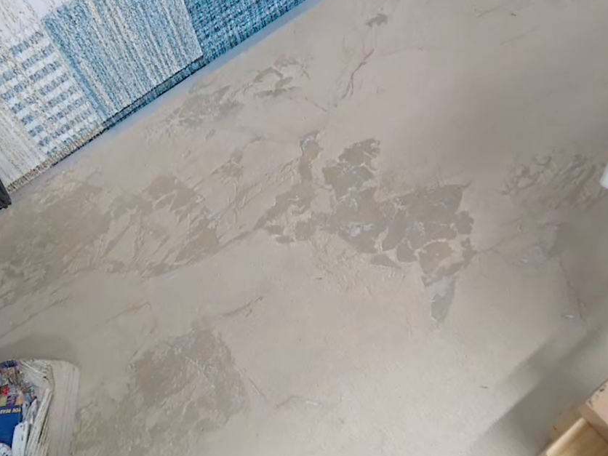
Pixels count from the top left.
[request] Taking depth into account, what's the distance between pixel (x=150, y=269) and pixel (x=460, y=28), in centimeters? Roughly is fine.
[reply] Best guess: 37 cm.
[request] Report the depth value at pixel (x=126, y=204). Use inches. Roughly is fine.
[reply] It's 18 in away.
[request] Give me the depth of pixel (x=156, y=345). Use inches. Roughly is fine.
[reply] About 15 in from the camera.
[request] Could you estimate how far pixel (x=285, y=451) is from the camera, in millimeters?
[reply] About 323 mm from the camera.
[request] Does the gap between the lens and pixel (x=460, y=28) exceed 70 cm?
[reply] no
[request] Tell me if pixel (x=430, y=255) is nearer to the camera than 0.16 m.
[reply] no
